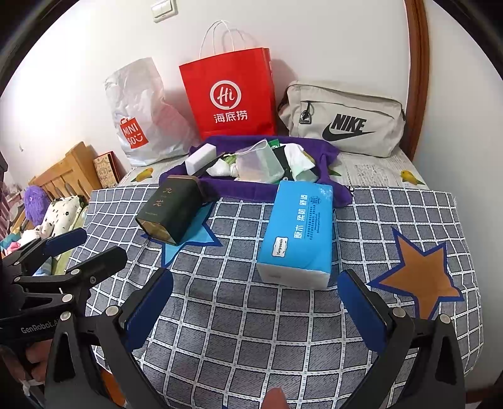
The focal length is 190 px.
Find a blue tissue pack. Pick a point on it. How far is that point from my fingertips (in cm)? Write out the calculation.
Where the fingertips would meet: at (257, 267), depth ≈ 12.9 cm
Blue tissue pack: at (295, 250), depth ≈ 21.9 cm
Forward = object depth - fingertip depth = 21.9 - 12.9 = 9.0 cm
Right of the fingertips ≈ 4.6 cm
Down from the fingertips ≈ 0.6 cm
Distance = √(forward² + right² + down²) = √(9.0² + 4.6² + 0.6²) = 10.1 cm
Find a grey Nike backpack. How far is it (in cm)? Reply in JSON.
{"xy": [357, 121], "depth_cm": 39.7}
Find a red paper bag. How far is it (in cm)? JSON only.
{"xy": [229, 88], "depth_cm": 42.1}
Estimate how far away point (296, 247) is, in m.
0.221
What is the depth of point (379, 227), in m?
0.286
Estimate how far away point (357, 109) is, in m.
0.391
